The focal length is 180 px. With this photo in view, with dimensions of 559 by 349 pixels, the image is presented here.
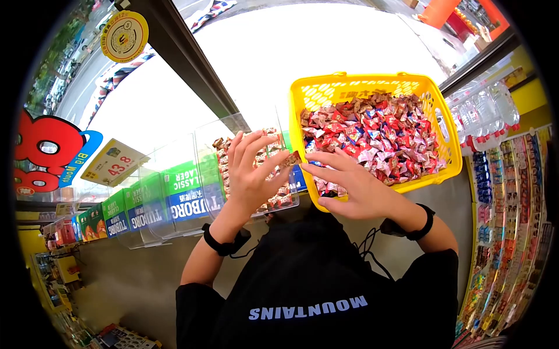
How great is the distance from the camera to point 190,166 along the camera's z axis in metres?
0.62

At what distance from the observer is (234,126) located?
592 millimetres

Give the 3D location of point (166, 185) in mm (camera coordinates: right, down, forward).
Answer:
(-486, 18, 607)

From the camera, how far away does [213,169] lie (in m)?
0.58

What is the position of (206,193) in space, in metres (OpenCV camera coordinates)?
(-0.284, 0.043, 0.594)

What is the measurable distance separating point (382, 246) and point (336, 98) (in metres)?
2.19

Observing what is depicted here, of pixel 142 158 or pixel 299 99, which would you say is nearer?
pixel 299 99

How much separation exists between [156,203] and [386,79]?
930mm

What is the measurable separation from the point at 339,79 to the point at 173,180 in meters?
0.67

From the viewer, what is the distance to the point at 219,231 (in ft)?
1.04

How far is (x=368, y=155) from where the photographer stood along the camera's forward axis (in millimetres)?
403

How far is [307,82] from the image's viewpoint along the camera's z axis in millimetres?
369

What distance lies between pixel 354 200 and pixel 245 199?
0.573ft

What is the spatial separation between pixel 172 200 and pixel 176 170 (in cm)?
11.9

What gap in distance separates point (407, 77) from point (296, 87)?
1.064 ft

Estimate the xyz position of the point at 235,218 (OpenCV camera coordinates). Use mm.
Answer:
(-91, 68, 310)

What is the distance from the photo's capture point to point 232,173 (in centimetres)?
29.2

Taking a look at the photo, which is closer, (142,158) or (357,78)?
(357,78)

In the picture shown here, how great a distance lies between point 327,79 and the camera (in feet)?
1.19

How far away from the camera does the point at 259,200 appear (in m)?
0.31
